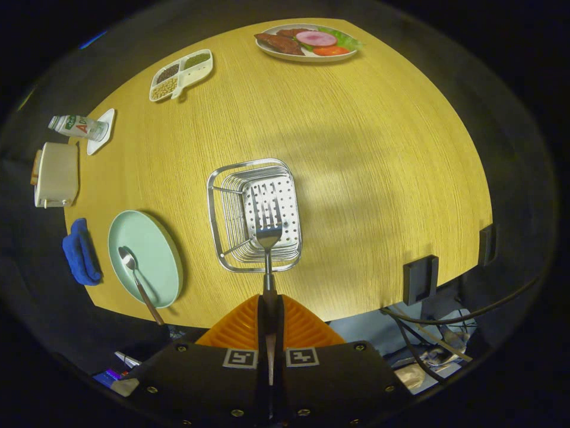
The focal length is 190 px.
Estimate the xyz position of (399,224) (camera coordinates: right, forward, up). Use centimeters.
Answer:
(18.8, 27.0, -1.8)

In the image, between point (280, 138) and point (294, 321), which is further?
point (280, 138)

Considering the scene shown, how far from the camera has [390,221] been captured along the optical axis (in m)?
0.27

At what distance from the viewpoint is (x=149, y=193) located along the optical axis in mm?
301

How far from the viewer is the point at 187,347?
0.192 feet

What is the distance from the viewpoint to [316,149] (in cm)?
26.6

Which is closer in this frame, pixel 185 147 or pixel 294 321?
pixel 294 321

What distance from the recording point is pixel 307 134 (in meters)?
0.26

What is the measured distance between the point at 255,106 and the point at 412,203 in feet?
1.03

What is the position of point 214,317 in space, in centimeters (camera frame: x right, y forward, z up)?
(-14.2, 32.0, -24.6)

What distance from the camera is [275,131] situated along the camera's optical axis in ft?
0.87

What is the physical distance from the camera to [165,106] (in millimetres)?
267

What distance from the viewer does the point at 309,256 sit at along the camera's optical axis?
0.964ft

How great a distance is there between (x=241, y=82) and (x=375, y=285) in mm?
468

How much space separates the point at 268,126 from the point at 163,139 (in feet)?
0.67

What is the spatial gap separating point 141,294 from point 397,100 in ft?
2.17

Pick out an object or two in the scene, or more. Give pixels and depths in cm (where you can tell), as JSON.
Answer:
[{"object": "wire cutlery holder", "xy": [220, 220]}, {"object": "worktop", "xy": [363, 148], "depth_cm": 26.0}, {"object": "plate", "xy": [155, 238], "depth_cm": 30.9}]

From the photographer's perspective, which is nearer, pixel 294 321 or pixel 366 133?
pixel 294 321
